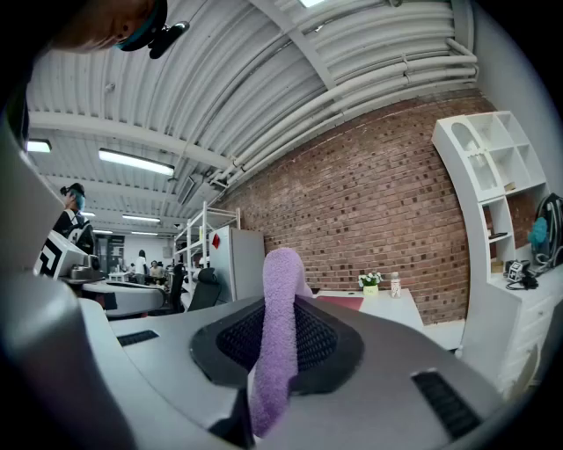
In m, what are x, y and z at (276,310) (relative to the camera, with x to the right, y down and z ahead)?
(-0.003, 0.057, 0.084)

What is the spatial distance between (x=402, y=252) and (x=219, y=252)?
5.892 feet

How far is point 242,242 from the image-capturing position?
1475mm

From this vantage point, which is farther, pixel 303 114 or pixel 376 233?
pixel 303 114

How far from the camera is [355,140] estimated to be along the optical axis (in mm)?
1149

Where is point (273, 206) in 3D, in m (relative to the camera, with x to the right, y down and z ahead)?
(-0.110, -0.306, 1.800)

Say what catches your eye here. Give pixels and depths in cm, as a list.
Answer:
- cloth (280,325): 8.2 cm

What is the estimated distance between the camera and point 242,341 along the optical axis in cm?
6.4

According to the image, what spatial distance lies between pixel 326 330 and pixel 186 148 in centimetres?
233.7

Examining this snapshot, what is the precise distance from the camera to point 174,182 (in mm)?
2419

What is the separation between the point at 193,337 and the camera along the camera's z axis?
4.2 centimetres

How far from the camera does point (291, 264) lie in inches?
4.04

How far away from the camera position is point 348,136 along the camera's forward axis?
3.925 ft

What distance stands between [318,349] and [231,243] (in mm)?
1410

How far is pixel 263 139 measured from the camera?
4.610ft

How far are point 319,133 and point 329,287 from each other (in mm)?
1799

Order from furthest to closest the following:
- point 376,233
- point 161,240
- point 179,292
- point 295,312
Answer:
point 161,240, point 179,292, point 376,233, point 295,312

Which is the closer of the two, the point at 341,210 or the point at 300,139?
the point at 341,210
